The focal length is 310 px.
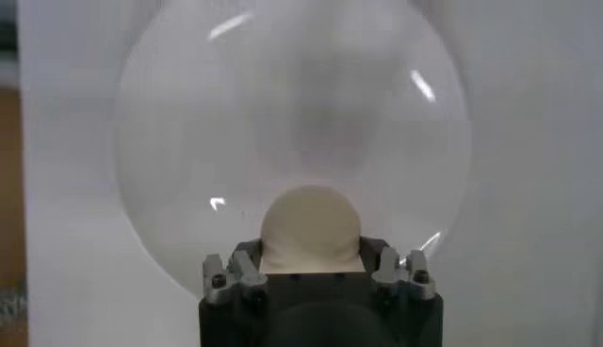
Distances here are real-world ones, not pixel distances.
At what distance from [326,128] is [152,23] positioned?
0.558ft

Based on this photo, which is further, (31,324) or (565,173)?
(565,173)

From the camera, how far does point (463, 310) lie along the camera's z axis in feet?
1.104

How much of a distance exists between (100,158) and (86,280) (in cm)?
11.3

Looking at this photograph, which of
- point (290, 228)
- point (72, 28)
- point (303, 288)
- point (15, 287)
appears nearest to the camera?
point (303, 288)

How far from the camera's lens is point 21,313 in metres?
0.967

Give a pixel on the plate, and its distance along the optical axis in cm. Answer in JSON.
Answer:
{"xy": [189, 141], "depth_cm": 28.0}

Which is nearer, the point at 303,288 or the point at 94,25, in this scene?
the point at 303,288

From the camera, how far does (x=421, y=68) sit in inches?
11.31

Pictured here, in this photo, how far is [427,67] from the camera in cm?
28.6

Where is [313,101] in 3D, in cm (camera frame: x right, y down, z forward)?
(0.9, -7.3, 29.2)

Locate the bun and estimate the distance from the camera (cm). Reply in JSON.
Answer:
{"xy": [310, 229], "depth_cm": 22.6}

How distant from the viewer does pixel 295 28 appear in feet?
0.909

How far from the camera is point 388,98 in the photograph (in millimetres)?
296

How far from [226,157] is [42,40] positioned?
0.597ft

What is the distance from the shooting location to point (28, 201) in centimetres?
27.1

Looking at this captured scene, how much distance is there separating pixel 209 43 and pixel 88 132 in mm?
134

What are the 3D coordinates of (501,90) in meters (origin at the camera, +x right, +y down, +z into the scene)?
(0.204, -0.091, 0.316)

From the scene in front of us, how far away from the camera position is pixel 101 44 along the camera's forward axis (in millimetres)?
268
